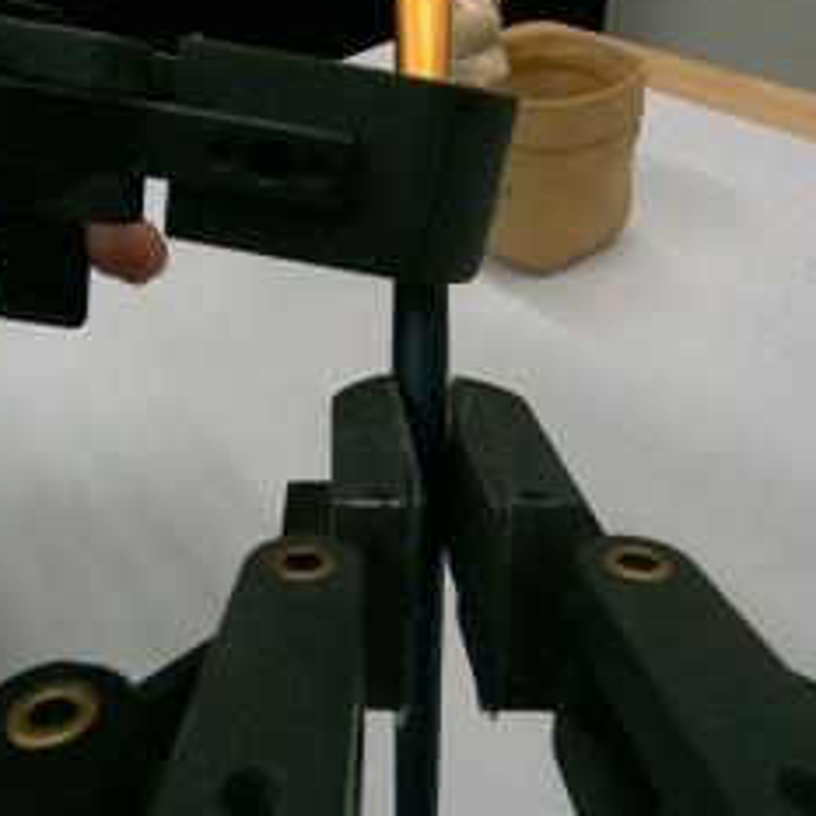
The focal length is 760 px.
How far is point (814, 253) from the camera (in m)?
0.318
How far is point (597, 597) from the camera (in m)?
0.064
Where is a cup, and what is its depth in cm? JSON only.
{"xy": [576, 78], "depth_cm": 32.6}
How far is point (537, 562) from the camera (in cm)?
7.4
